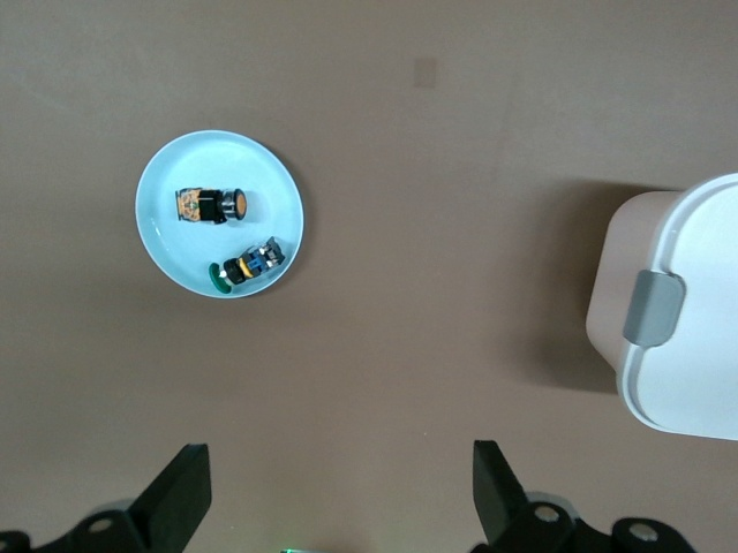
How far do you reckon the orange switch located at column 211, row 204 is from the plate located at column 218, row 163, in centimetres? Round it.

5

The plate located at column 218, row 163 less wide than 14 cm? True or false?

False

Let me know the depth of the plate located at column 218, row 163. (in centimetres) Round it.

49

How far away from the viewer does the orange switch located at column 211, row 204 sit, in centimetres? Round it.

47

